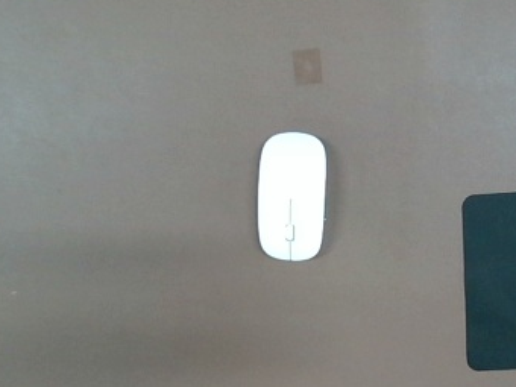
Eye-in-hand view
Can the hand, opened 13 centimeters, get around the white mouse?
yep
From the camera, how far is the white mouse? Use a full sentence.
Looking through the camera, the white mouse is about 51.9 centimeters away.
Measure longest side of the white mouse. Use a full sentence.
In real life, the white mouse is about 11.3 centimeters long.
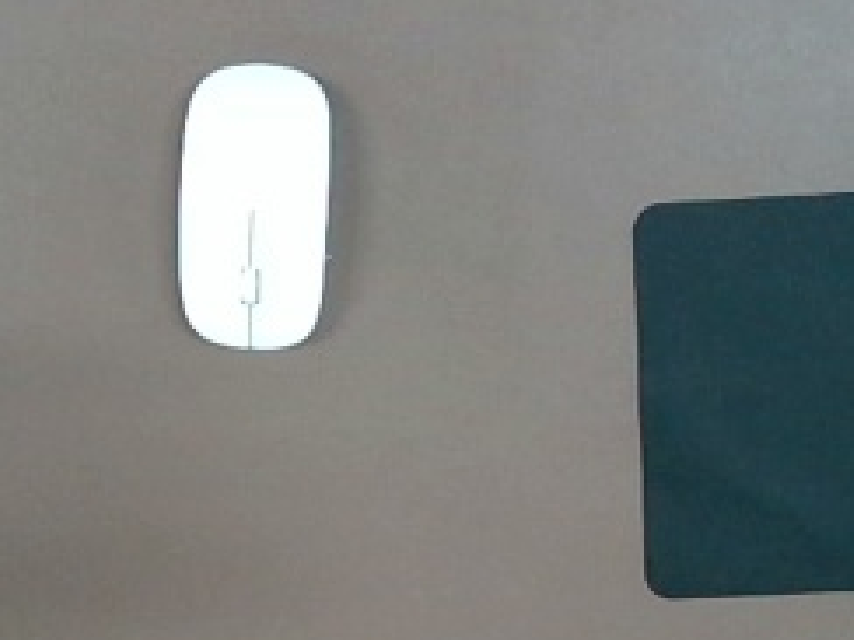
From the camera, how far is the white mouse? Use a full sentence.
Looking through the camera, the white mouse is about 53.6 centimeters away.
